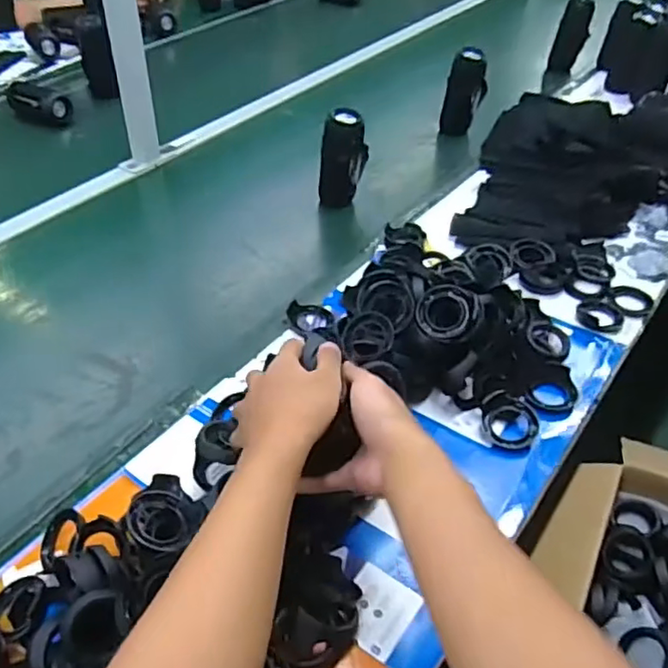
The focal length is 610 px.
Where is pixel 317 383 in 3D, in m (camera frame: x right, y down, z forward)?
(-0.015, 0.045, 0.519)

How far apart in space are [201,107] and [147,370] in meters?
1.44

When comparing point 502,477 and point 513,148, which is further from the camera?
point 513,148

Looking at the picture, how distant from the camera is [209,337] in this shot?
0.83 m

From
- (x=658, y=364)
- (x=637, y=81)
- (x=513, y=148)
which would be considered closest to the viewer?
(x=513, y=148)

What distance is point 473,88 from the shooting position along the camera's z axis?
132.8 cm

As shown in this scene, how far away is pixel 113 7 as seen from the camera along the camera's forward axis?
1070 mm

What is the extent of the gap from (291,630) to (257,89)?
1.95 metres

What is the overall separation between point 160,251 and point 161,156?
1.025ft

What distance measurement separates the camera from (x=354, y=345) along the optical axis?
704mm

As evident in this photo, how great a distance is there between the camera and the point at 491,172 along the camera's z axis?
1.15 metres

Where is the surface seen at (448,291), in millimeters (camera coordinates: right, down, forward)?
(130, -45, 735)

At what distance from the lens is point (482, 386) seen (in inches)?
29.01

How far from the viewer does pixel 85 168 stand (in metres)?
1.62

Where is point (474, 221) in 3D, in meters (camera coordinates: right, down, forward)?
(0.219, -0.172, 1.022)

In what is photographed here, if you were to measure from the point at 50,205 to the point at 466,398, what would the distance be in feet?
2.79

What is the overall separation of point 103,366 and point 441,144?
0.95m

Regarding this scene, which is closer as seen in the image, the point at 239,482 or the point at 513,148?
the point at 239,482

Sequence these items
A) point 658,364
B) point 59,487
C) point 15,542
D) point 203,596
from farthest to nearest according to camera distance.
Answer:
point 658,364, point 59,487, point 15,542, point 203,596

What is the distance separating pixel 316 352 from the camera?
0.57 meters

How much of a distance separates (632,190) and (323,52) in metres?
1.46

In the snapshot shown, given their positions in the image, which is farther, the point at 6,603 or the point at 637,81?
the point at 637,81

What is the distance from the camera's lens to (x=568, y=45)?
167.0cm
